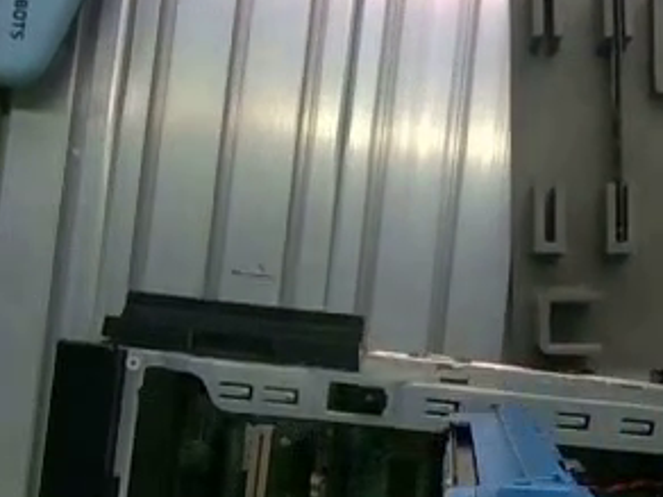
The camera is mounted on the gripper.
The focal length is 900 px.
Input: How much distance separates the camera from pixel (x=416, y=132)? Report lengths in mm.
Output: roughly 481 millimeters
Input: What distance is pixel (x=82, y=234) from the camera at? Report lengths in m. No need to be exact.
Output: roughly 0.50 meters
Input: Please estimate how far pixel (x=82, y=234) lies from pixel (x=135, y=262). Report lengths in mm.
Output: roughly 31 millimeters
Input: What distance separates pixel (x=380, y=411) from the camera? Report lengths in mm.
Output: roughly 299 millimeters
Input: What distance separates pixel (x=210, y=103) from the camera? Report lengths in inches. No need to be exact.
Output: roughly 19 inches
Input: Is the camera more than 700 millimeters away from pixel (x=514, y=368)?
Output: no
